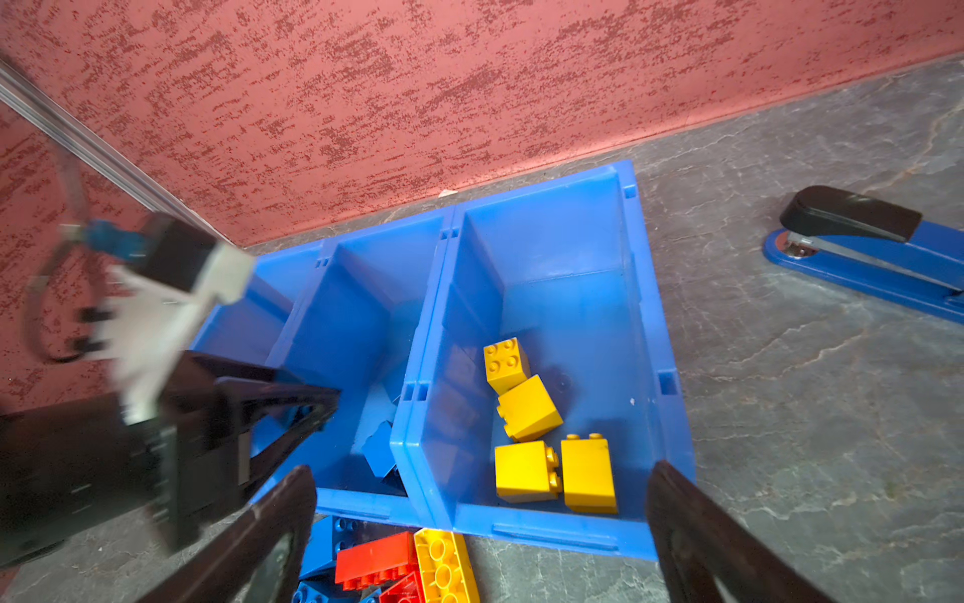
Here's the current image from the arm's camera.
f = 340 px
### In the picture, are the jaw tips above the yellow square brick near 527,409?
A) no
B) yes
A

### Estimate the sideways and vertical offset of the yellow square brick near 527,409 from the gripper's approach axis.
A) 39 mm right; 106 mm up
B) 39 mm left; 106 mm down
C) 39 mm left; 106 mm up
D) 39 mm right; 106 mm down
D

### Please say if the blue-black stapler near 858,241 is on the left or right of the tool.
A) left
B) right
B

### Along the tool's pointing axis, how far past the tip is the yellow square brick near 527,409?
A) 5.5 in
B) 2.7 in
A

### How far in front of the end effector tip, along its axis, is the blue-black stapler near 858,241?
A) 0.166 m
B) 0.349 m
A

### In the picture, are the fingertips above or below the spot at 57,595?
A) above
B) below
A

